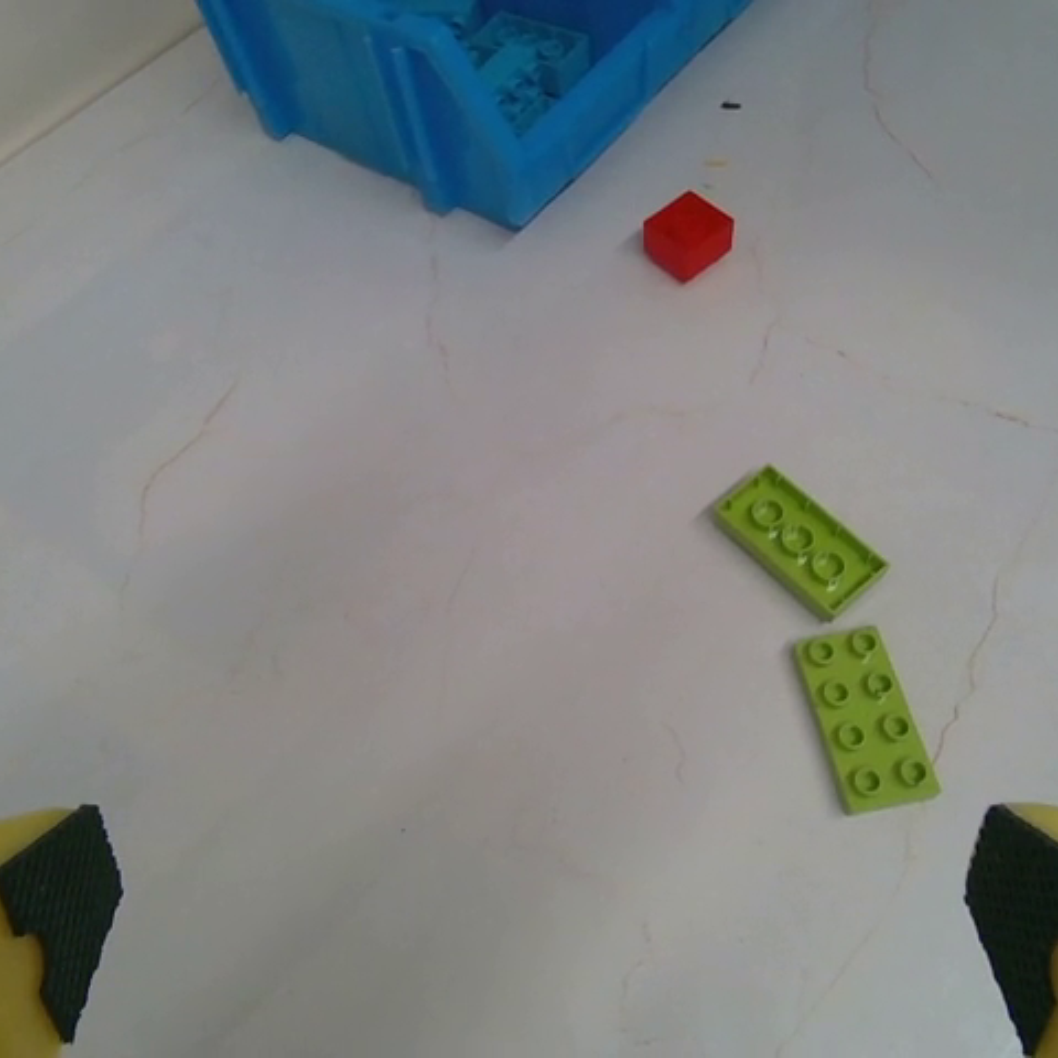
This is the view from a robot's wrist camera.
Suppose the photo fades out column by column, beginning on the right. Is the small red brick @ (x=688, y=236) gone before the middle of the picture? yes
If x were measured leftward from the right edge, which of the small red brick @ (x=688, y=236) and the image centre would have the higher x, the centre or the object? the centre
